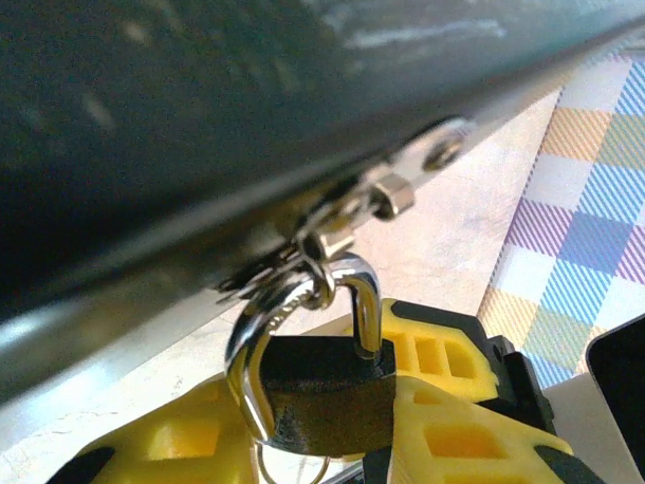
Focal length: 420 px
### Estimate how far the surface at <550, 229> lies from the surface at <236, 455> in the physical scene. (in centimeters)
roughly 80.7 cm

### What distance is the surface at <238, 428> from the camera at? (in centimeters)
roughly 6.8 cm

### Please tell me the depth of the surface at <550, 229> as seen from the camera. (in centimeters)
roughly 74.5 cm

### What depth does the camera see the surface at <589, 277> at? (in centimeters)
roughly 70.0 cm

### The surface at <238, 428> from the surface at <328, 346>, distance? (in centimeters)
roughly 2.2 cm

### What's the distance from my viewpoint to the surface at <194, 410>? (in centimeters)
roughly 7.3 cm

### I'd like the distance from the camera to the surface at <236, 455>. (in centimeters)
roughly 6.1 cm

### Find the distance between the surface at <235, 401> and the camera. (in centimeters)
roughly 7.8 cm

